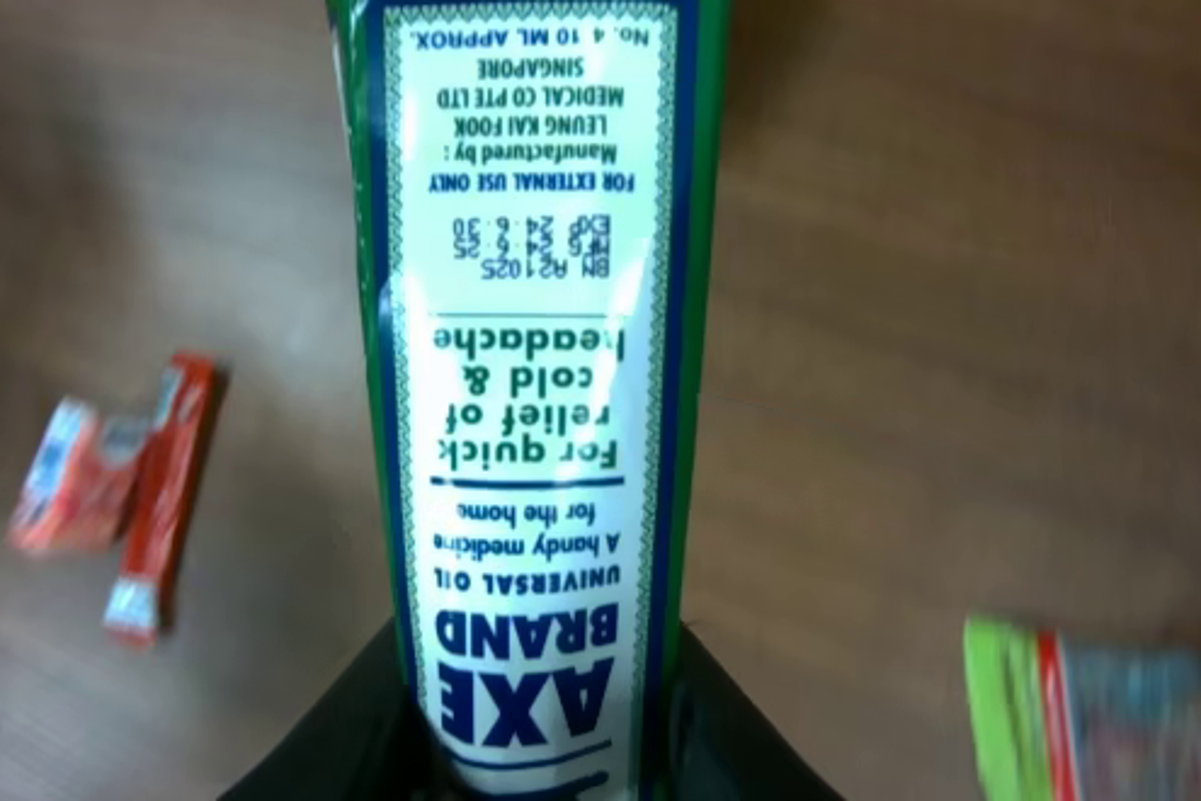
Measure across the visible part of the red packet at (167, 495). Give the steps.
True size ≈ 15.7 cm
Edges: (132, 641), (201, 358)
Size in the image = sqrt((201 - 132)^2 + (641 - 358)^2) = 291 px
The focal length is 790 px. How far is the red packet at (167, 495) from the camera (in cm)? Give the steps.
Distance = focal length * true size / size in the image = 790 * 15.7 / 291 = 42.6 cm
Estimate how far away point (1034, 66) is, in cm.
38.4
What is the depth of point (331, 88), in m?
0.447
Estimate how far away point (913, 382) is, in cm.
37.3
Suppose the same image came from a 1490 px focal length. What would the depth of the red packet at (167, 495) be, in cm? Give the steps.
Distance = focal length * true size / size in the image = 1490 * 15.7 / 291 = 80.4 cm
